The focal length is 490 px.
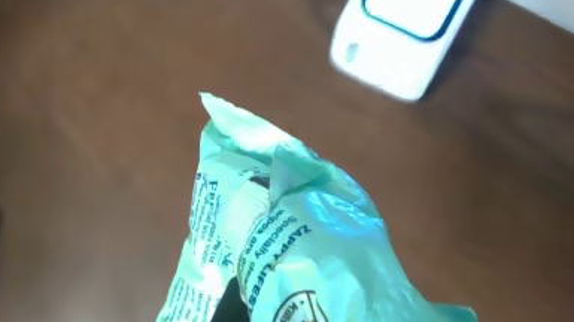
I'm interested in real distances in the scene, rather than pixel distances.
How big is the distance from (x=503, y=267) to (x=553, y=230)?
53 mm

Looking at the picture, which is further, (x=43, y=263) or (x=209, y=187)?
(x=43, y=263)

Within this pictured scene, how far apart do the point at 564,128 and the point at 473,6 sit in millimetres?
140

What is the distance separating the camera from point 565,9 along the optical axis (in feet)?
1.308

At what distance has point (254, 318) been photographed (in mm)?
79

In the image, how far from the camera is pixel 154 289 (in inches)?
15.42

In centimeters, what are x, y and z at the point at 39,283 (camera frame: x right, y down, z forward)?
(-20.1, 10.0, 39.5)

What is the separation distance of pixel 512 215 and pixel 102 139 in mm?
356

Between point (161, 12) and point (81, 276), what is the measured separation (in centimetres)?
25.2

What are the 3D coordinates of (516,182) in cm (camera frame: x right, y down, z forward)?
(19.2, 1.8, 40.5)

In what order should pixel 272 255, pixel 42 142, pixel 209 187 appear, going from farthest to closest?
pixel 42 142 → pixel 209 187 → pixel 272 255

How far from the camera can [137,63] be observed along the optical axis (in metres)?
0.449

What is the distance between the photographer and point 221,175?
11.0 centimetres

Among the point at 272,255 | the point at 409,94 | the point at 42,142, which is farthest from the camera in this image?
the point at 42,142

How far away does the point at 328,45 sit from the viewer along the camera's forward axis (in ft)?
1.468

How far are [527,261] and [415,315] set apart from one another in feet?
1.176

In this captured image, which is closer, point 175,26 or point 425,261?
point 425,261

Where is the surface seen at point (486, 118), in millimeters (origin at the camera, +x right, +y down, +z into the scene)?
(175, -37, 422)

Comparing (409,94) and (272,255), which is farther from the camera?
(409,94)

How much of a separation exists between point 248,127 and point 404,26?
29.0 cm

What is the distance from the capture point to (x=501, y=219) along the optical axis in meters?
0.397

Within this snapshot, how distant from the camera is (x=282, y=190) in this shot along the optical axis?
99 millimetres

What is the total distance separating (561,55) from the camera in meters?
0.436
